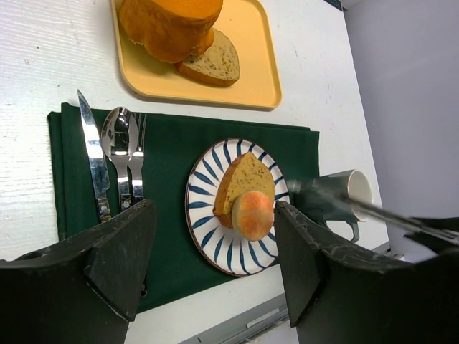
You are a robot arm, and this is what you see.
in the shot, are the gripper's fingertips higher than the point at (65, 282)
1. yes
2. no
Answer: 1. yes
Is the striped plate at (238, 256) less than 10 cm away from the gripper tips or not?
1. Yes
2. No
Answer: 2. No
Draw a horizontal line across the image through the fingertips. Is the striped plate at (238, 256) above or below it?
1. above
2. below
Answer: 2. below
